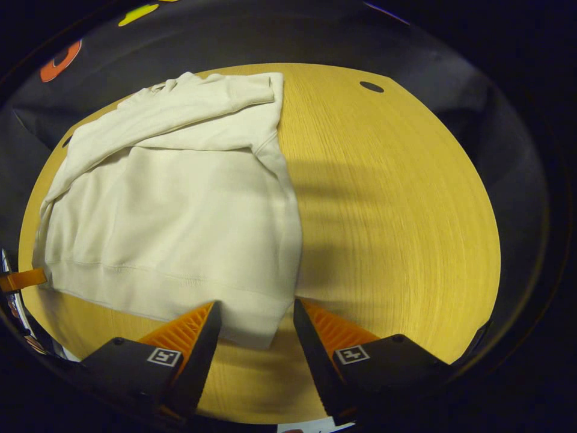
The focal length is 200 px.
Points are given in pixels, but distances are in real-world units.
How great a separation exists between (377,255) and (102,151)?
14.46 inches

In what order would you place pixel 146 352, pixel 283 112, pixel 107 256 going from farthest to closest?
pixel 283 112 → pixel 107 256 → pixel 146 352

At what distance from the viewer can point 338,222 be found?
0.581 feet

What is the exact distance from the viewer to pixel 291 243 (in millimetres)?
163

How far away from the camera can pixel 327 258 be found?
0.163 meters

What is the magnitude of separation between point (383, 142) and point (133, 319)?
379 mm

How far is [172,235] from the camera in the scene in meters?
0.150

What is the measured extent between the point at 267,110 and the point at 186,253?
22.5 centimetres

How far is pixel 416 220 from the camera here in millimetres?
182

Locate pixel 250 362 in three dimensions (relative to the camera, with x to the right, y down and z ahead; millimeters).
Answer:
(-25, 141, 118)

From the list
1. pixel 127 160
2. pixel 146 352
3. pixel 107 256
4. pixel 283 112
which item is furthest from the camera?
pixel 283 112

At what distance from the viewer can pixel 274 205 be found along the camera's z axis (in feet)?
0.576

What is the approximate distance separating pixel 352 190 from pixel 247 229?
0.375ft

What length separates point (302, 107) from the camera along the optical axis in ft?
0.845

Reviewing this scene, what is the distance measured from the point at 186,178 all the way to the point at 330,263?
0.560ft

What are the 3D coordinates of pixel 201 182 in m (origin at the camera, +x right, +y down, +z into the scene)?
(-0.087, -0.040, 0.178)

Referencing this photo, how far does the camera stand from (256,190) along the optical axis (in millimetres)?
180

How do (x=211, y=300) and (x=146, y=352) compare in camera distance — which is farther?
(x=211, y=300)

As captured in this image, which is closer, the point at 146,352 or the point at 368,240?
the point at 146,352

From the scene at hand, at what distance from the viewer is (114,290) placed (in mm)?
115

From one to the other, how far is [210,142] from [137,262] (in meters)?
0.167

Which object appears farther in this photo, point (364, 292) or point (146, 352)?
point (364, 292)

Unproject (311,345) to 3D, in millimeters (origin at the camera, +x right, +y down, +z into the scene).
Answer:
(18, 85, 90)
